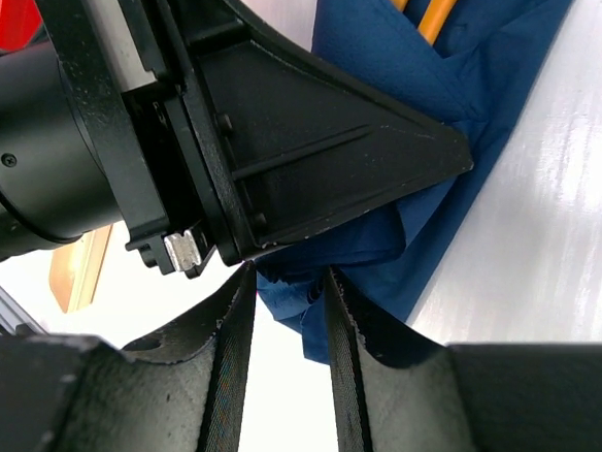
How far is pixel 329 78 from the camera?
11.9cm

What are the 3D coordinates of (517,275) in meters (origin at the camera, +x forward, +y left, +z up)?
(0.137, -0.074, -0.017)

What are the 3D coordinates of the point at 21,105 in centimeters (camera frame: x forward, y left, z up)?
(9.9, 7.0, 3.0)

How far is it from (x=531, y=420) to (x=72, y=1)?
10.9 centimetres

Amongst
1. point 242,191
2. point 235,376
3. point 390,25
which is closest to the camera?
point 235,376

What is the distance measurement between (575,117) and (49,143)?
14.9 centimetres

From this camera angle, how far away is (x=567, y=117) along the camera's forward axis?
0.405ft

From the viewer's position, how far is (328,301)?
0.417 feet

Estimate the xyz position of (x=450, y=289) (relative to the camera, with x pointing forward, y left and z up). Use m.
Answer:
(0.153, -0.057, -0.024)

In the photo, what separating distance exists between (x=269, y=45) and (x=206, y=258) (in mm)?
62

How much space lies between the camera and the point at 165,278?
27.7 centimetres

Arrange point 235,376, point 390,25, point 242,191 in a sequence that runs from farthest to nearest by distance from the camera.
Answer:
point 390,25
point 242,191
point 235,376

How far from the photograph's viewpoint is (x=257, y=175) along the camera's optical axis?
11.6cm

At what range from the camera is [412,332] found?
8.8 centimetres

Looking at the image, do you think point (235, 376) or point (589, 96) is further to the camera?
point (589, 96)

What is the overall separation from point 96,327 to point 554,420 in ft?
1.294

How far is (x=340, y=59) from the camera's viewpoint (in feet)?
0.494

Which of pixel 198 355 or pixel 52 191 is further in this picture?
pixel 52 191

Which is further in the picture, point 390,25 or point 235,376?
point 390,25

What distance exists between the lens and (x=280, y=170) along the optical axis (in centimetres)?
11.8

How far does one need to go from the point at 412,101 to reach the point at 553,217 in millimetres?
60

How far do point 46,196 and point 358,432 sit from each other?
97mm

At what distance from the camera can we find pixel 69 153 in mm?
102
